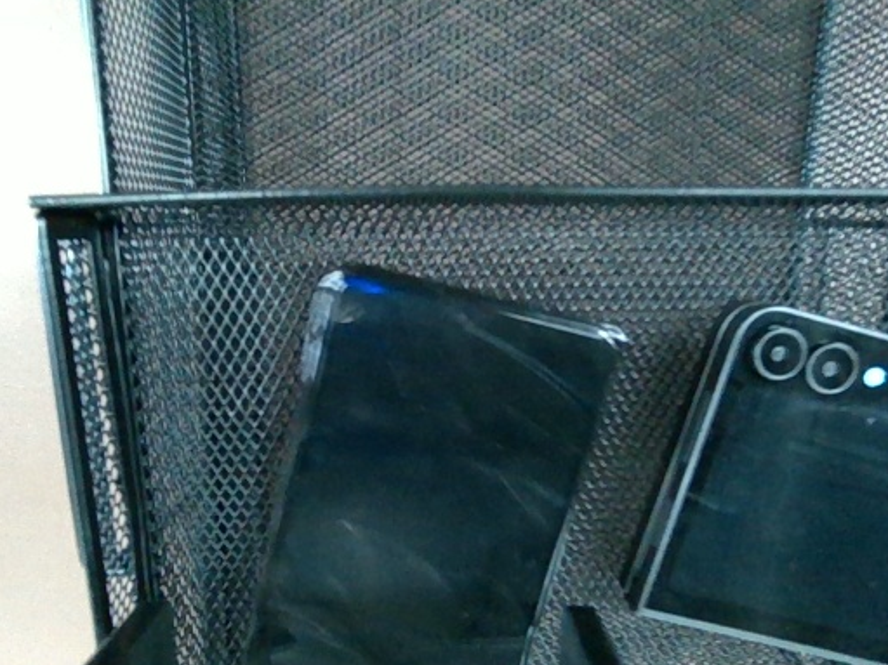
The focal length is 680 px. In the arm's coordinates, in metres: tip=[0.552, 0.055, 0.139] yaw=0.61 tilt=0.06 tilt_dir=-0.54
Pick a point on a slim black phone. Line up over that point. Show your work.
Slim black phone: pixel (445, 427)
Spot straight below the gripper: (374, 617)
Gap right in the image: about 0.018 m
Gap up in the image: about 0.048 m
Image right, in the arm's axes = (cos(yaw), sin(yaw)) = (cos(0.61), sin(0.61)) = (0.820, 0.573)
Image up, in the arm's axes = (-sin(yaw), cos(yaw)) = (-0.573, 0.820)
Move = gap right * image right + gap up * image up = 0.018 * (0.820, 0.573) + 0.048 * (-0.573, 0.820) = (-0.013, 0.050) m
New position = tip + move = (0.552, 0.055) + (-0.013, 0.050) = (0.539, 0.105) m
Distance to move = sqrt((-0.013)^2 + 0.050^2) = 0.052 m
Already lined up (within 0.02 m)? 0.052 >= 0.02, so no
